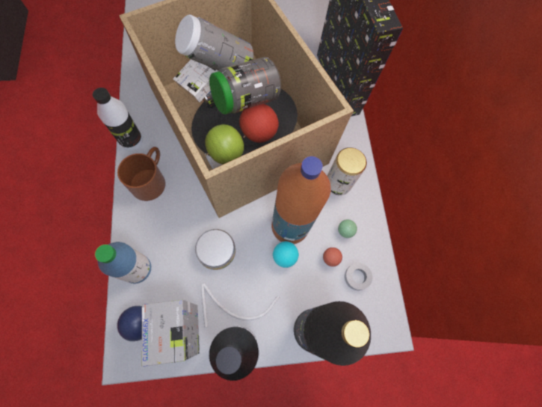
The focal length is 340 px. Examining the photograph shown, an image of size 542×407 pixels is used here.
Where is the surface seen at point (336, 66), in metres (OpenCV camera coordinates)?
(0.162, -0.336, 0.838)

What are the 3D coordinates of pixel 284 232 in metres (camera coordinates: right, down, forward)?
(0.028, 0.058, 0.686)

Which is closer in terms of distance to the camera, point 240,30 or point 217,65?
point 217,65

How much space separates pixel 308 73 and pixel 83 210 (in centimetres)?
128.0

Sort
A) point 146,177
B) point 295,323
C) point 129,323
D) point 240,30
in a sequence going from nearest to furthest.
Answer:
point 129,323, point 295,323, point 146,177, point 240,30

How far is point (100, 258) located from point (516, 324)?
834 millimetres

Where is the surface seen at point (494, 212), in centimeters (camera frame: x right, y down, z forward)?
(50.0, 1.9, 75.4)

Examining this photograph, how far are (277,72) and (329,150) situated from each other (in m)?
0.204

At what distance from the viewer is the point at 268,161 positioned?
25.15 inches

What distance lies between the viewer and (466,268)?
86.6 cm

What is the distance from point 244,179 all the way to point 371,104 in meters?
0.961

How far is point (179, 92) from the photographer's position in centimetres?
88.6

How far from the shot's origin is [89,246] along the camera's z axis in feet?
4.873

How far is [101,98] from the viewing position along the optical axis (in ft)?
2.185

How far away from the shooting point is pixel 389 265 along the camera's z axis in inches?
29.88

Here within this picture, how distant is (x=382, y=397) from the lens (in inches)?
52.56

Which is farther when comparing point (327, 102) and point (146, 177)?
point (146, 177)

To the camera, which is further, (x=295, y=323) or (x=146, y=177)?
(x=146, y=177)

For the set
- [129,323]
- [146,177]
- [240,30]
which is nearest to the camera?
[129,323]

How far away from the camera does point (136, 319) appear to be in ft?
2.089

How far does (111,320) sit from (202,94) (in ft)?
1.677

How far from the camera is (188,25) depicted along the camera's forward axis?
2.099 ft

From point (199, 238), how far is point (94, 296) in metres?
0.956
